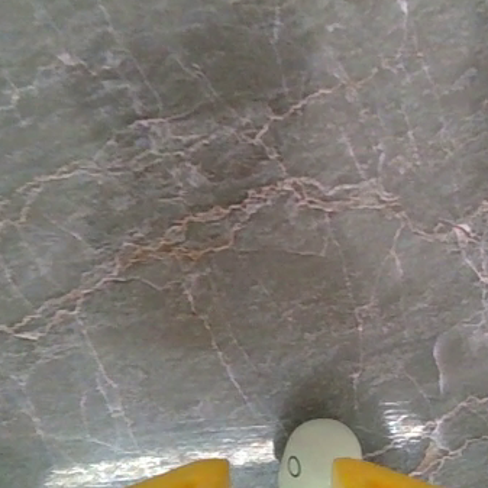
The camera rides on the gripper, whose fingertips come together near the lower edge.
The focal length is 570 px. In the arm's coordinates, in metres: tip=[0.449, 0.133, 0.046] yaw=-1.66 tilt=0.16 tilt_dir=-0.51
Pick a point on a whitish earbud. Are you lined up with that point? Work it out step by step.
Whitish earbud: pixel (316, 468)
Where the gripper would land: (274, 403)
Offset right in the image ≈ 0.007 m
Offset up in the image ≈ -0.007 m
Image right, in the arm's axes = (cos(yaw), sin(yaw)) = (cos(-1.66), sin(-1.66)) = (-0.089, -0.996)
Image up, in the arm's axes = (-sin(yaw), cos(yaw)) = (0.996, -0.089)
Move = offset right × image right + offset up × image up = 0.007 × (-0.089, -0.996) + (-0.007) × (0.996, -0.089) = (-0.008, -0.006) m
Target = tip + move = (0.449, 0.133) + (-0.008, -0.006) = (0.441, 0.127) m
Distance to move = √((-0.008)² + (-0.006)²) = 0.010 m
Lined up (within 0.02 m)? 0.010 < 0.02, so yes
